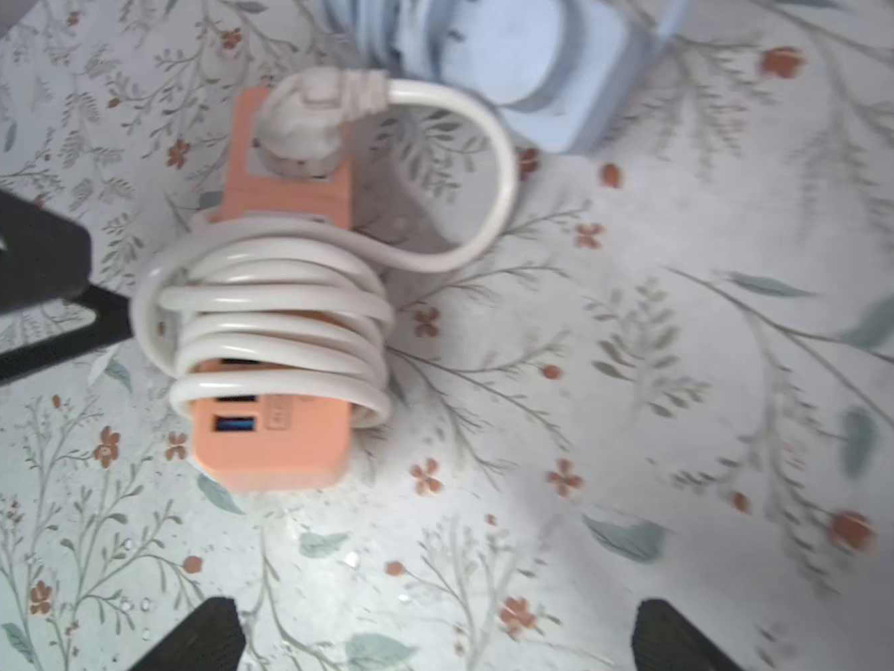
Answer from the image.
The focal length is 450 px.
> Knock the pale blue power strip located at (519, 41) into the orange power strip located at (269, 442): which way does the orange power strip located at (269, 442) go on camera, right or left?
left
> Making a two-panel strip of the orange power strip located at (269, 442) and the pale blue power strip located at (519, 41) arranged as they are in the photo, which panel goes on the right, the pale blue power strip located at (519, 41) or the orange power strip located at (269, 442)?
the pale blue power strip
